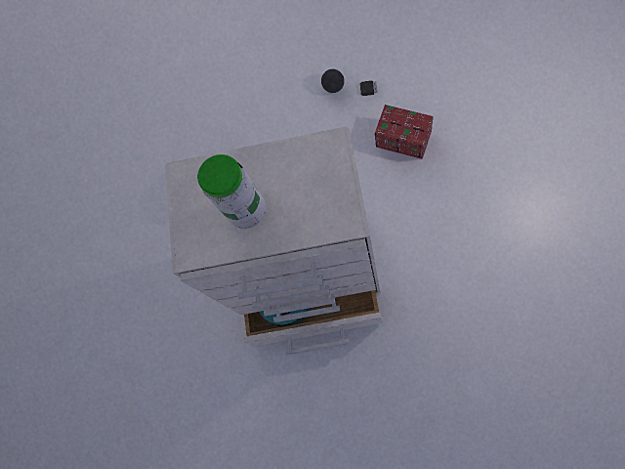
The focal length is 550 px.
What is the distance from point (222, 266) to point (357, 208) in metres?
0.221

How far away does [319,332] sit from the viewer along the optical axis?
1.162 meters

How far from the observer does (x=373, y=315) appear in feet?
3.630

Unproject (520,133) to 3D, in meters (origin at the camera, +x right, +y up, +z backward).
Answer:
(0.482, 0.235, -1.259)

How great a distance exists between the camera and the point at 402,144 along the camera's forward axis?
4.062 feet

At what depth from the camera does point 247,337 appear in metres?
1.133

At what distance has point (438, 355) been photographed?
114.1 cm

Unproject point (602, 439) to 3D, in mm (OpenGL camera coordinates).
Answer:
(562, -398, -1048)

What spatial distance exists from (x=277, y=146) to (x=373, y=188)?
45.2cm

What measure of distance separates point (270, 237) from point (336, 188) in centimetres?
12.5

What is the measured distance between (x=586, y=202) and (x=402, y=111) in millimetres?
452

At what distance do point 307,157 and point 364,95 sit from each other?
55.6cm

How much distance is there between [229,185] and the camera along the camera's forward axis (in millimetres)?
704

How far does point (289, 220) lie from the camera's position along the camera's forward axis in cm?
82.8

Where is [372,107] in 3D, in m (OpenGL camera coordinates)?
(0.146, 0.308, -1.336)

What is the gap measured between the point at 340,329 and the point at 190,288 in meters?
0.367

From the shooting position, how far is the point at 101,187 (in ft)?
4.544

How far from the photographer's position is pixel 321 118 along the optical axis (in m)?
1.349
